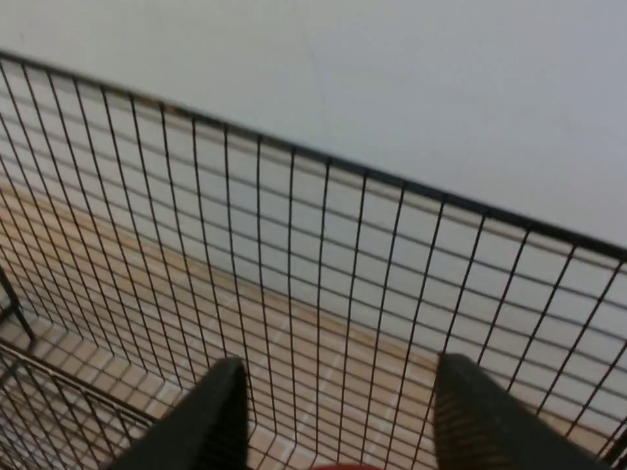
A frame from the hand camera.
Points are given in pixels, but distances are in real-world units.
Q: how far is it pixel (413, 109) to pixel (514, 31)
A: 0.062 m
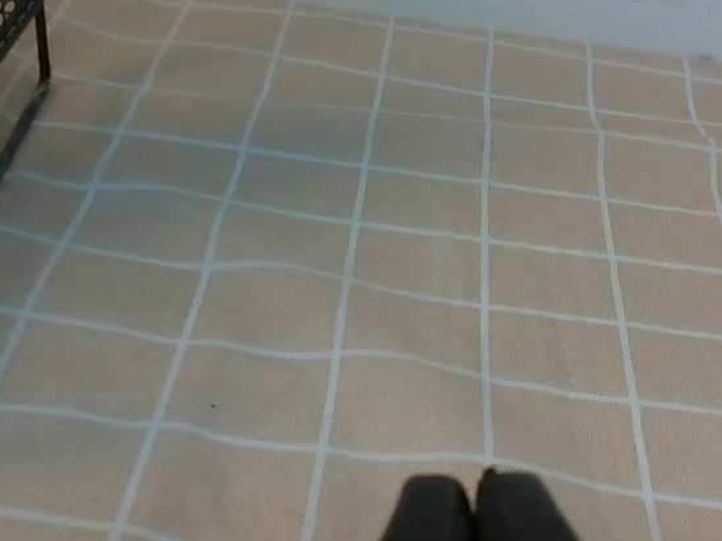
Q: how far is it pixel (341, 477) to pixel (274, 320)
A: 0.078 m
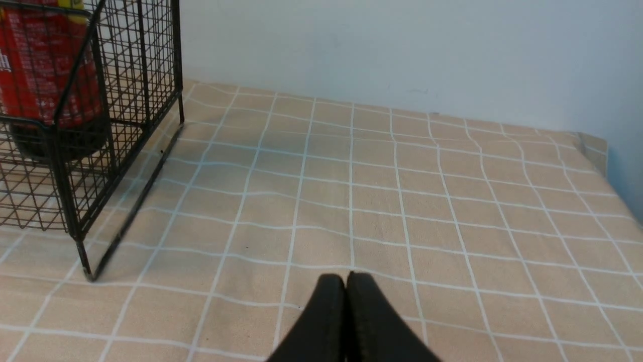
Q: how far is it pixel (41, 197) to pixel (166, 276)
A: 0.141 m
